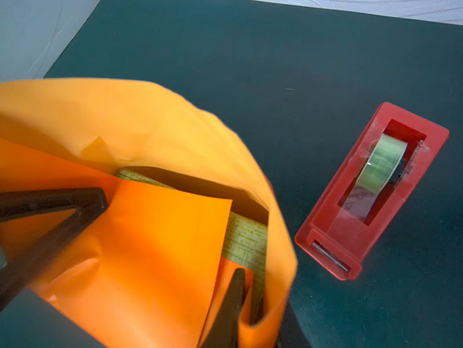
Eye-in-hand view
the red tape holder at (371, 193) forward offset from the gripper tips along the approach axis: 7.6 centimeters
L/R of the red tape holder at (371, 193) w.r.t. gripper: right
